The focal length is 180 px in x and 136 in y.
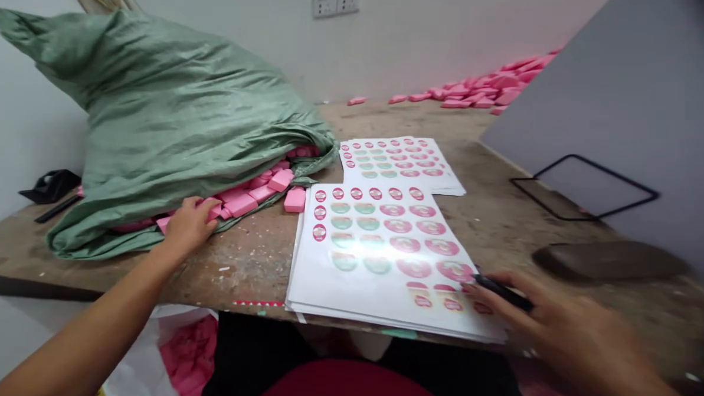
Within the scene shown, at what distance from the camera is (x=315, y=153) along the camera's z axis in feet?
1.724

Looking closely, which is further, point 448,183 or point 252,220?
point 448,183

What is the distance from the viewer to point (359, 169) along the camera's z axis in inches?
22.11

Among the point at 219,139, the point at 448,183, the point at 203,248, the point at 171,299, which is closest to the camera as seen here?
the point at 171,299

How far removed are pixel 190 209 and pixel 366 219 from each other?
32.7cm

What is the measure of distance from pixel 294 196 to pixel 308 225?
101mm

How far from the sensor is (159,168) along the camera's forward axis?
30.0cm

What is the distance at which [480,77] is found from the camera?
107.8 cm

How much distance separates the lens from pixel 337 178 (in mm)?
524

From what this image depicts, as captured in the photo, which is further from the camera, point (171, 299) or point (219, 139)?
point (219, 139)

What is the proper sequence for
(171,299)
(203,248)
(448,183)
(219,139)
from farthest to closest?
(448,183)
(219,139)
(203,248)
(171,299)

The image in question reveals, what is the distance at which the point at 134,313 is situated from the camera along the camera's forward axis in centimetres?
14.2

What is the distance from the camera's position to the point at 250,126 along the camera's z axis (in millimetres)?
433

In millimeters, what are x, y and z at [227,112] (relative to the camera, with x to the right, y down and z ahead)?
(-317, -307, 416)

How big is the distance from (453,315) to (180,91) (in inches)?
30.37

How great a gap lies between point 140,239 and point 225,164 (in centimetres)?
27.4

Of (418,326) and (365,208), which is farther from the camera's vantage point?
(365,208)

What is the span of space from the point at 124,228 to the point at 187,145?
0.944 feet

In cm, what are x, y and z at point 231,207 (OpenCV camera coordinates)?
(-25.1, 2.7, 34.0)

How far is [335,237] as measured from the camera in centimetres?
34.5

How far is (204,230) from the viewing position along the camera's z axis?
0.803 ft

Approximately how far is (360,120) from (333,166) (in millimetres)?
444

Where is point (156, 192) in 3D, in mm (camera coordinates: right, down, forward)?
(-380, -16, 263)
